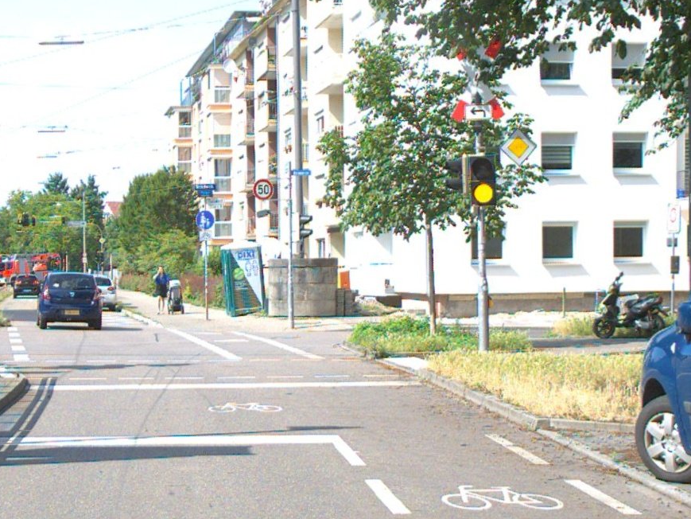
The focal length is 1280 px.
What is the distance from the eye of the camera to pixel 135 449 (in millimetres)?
10801

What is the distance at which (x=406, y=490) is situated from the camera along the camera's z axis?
9026 mm

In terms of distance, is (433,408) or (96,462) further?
(433,408)

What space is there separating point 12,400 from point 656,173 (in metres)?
32.0

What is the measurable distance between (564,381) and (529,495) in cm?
623

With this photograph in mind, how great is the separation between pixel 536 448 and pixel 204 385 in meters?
6.53

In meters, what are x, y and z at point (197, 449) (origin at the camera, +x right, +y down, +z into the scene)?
(-1.24, 1.52, 10.71)

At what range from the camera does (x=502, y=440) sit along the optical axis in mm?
11567

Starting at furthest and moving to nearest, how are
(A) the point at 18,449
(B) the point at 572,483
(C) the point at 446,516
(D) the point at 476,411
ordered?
1. (D) the point at 476,411
2. (A) the point at 18,449
3. (B) the point at 572,483
4. (C) the point at 446,516

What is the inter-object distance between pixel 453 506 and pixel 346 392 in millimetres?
7546

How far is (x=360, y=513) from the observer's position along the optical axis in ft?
26.5

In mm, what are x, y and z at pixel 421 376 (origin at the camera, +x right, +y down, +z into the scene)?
(1038, 1533, 17960)

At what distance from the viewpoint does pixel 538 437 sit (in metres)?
11.8

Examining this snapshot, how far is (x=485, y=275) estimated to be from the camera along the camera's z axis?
42146 millimetres

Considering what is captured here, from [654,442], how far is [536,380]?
17.1ft

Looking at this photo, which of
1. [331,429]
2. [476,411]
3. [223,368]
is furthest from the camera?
[223,368]

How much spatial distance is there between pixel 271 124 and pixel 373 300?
24860 mm

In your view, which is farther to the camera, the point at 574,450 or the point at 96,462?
the point at 574,450

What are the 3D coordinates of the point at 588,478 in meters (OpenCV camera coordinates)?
(1.77, 1.53, 9.62)

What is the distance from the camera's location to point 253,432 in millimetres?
12026

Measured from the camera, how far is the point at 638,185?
43365 millimetres

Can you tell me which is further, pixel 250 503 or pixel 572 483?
pixel 572 483

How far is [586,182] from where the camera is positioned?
42.9 metres
